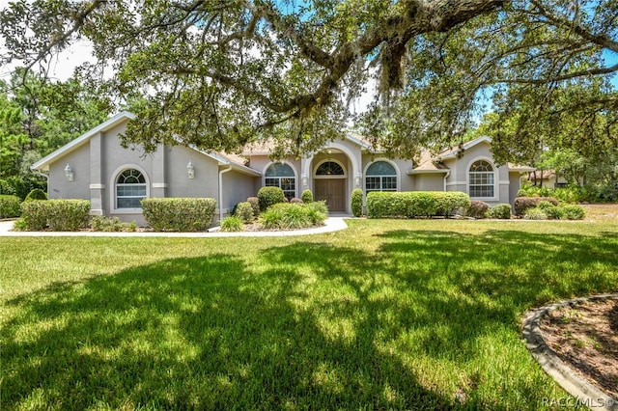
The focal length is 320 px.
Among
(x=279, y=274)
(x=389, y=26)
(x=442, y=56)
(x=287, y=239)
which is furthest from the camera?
(x=287, y=239)

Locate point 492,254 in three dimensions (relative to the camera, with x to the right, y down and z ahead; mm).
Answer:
(4391, 1164, 7613)

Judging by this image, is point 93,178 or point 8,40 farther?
point 93,178

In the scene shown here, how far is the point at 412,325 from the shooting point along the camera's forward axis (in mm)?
3652

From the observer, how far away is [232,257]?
7.79 metres

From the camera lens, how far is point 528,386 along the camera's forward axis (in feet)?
8.32

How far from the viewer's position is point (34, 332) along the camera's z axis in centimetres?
359

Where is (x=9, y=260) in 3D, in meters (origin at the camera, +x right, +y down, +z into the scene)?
(-7.06, 1.31, 7.51)

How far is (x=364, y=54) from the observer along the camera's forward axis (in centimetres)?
533

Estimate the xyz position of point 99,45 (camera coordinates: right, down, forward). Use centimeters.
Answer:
(-450, -344, 686)

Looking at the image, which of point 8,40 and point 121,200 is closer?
point 8,40

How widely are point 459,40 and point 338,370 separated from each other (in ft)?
28.4

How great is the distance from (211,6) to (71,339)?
647 centimetres

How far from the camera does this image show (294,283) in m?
5.48

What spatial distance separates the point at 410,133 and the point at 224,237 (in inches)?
277

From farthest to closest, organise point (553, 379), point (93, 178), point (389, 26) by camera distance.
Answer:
point (93, 178) > point (389, 26) > point (553, 379)

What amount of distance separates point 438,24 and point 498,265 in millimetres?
4736

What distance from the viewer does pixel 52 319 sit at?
156 inches

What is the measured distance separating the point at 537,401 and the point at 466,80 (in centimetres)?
799

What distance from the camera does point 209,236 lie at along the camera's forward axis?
11.4 meters

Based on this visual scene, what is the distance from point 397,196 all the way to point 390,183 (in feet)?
9.03

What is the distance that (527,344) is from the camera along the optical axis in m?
3.24

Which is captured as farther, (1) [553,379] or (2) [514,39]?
(2) [514,39]
